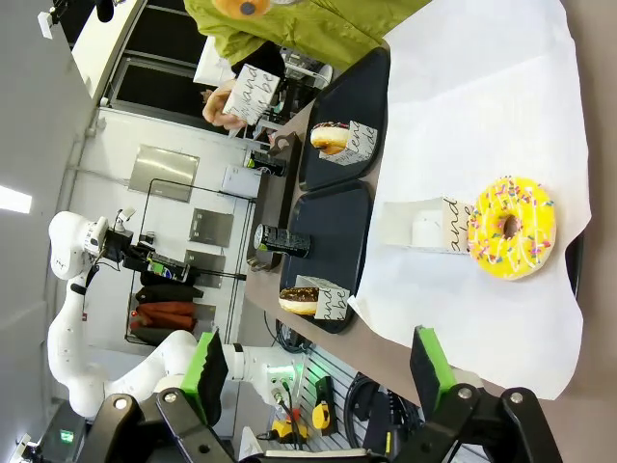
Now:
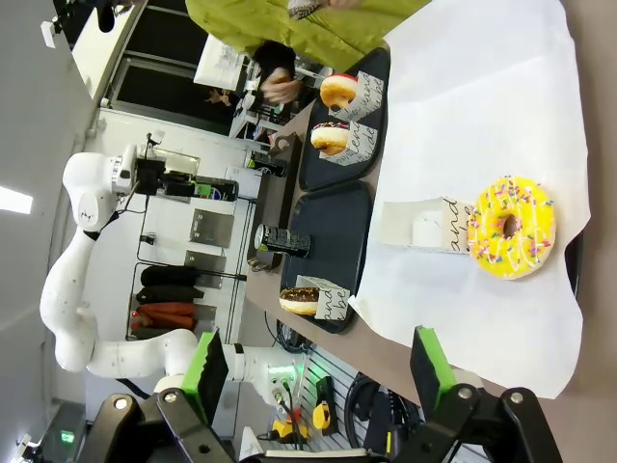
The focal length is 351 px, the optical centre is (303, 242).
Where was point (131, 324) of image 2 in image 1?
[131, 323]
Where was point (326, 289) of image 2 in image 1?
[325, 289]
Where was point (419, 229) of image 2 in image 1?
[419, 229]
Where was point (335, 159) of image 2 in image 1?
[334, 159]
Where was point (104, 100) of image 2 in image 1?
[104, 100]
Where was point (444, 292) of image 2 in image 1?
[444, 293]
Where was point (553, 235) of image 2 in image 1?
[554, 236]
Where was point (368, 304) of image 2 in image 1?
[368, 304]
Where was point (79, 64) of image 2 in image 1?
[79, 63]
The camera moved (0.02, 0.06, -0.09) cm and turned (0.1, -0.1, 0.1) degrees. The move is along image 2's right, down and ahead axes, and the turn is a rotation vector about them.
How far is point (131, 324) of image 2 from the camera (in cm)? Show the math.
Same point in image 1: (131, 323)
Lens distortion: too large to triangulate
Depth ~ 372.4 cm
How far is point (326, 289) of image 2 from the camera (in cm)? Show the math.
Same point in image 1: (325, 289)
Lens distortion: small
Without the rotation = (325, 289) rotated by (-0.1, 0.1, -0.1) degrees = (326, 290)
Disparity in y = 290 - 289 = 1 px, too small to triangulate
Depth ~ 54.4 cm
